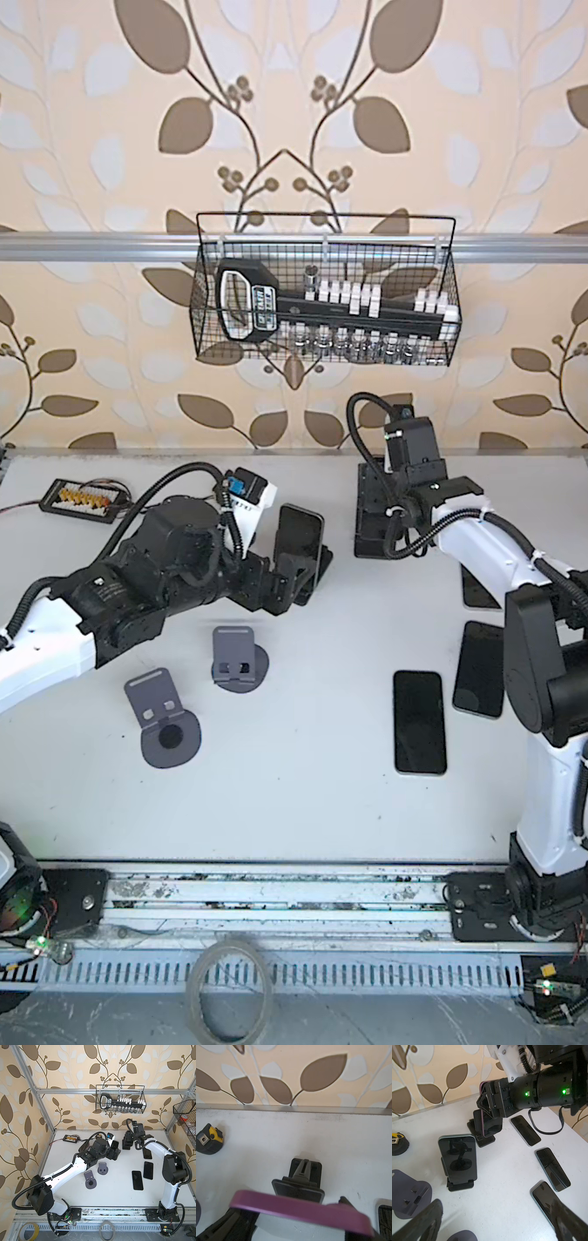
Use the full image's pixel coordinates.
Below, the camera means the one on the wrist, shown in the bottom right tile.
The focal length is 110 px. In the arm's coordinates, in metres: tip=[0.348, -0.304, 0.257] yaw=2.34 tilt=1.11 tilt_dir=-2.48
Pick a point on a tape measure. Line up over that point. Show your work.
Tape measure: pixel (393, 1145)
Where the gripper would land: (478, 1221)
Gap right in the picture ≈ -0.257 m
Gap up in the picture ≈ 0.168 m
Picture right, in the arm's axes = (cos(yaw), sin(yaw)) = (cos(2.34), sin(2.34)) = (-0.696, 0.718)
Picture up, in the arm's axes = (-sin(yaw), cos(yaw)) = (-0.718, -0.696)
Move = gap right · picture right + gap up · picture up = -0.257 · (-0.696, 0.718) + 0.168 · (-0.718, -0.696) = (0.058, -0.301) m
Target = tip + move = (0.348, -0.304) + (0.058, -0.301) = (0.406, -0.605) m
Length of the move = √(0.058² + (-0.301)²) = 0.307 m
Lined up to begin with (within 0.02 m)? 0.307 ≥ 0.02, so no
